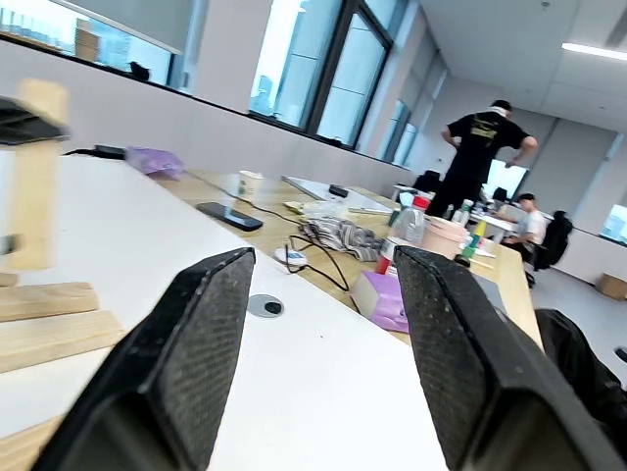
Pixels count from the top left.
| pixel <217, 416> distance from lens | 73 mm |
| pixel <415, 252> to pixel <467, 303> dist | 29 mm |
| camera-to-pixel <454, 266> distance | 75 mm |
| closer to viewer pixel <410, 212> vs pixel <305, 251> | Pixel <410, 212> |
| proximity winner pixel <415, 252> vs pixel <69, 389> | Pixel <415, 252> |
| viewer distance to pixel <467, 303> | 63 mm |
